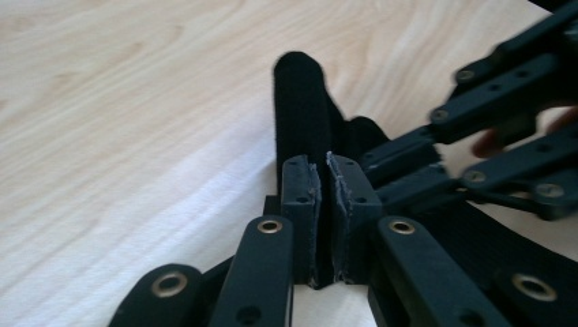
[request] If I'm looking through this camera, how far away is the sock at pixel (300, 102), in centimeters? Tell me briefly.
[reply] I'd estimate 11.0 cm.
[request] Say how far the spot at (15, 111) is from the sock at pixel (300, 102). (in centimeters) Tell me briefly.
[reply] The distance is about 16.3 cm.
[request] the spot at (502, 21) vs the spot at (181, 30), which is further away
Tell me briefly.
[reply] The spot at (502, 21) is further away.
